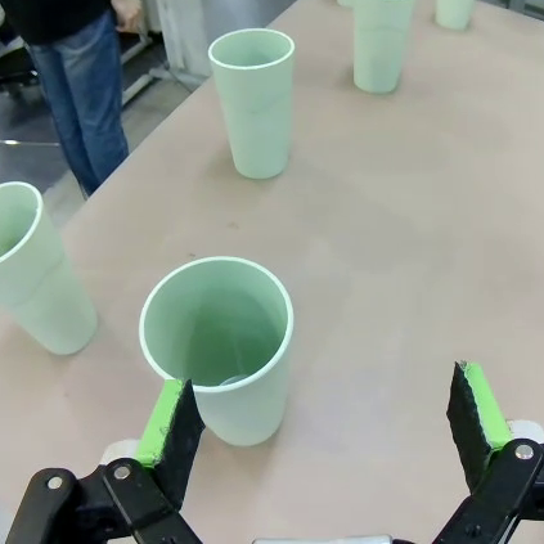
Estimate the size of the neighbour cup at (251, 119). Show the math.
Physical span ≈ 17.6 cm
Opposite edges: (251, 28), (251, 178)
Span in pixels = 178 − 28 = 150 px
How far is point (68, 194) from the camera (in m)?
1.868
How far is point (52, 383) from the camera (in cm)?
39.6
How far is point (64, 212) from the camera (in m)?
1.795
